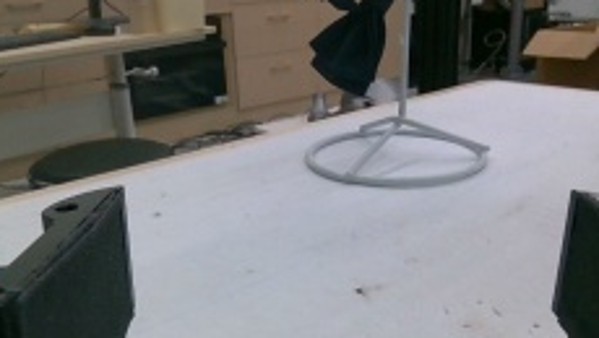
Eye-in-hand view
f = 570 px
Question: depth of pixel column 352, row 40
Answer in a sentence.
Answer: That's 343 millimetres.

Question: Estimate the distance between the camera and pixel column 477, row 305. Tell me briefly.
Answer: Somewhere near 237 millimetres.

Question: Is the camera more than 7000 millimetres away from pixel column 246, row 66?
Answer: Nope.

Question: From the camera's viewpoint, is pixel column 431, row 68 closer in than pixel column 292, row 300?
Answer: Nope.

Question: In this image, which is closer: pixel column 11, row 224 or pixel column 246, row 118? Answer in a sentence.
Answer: Pixel column 11, row 224 is closer to the camera.

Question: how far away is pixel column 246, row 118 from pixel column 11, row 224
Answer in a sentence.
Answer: They're about 2787 millimetres apart.

